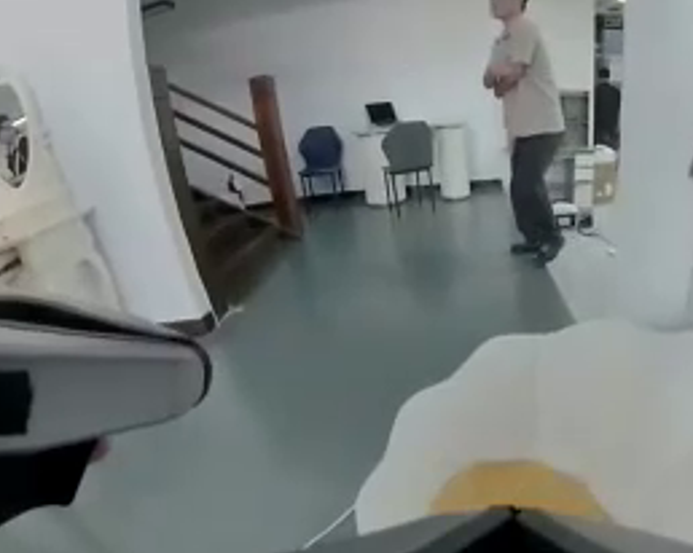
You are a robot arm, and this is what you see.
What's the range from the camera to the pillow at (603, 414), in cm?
The camera is 61.4cm from the pillow at (603, 414).
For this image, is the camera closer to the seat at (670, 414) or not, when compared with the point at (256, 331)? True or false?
True
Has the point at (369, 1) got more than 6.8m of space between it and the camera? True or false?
False
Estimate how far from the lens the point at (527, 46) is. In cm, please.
173.4cm, roughly.
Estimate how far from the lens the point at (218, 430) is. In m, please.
The point at (218, 430) sits about 1.483m away.
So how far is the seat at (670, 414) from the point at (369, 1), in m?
Straight line: 4.093m.
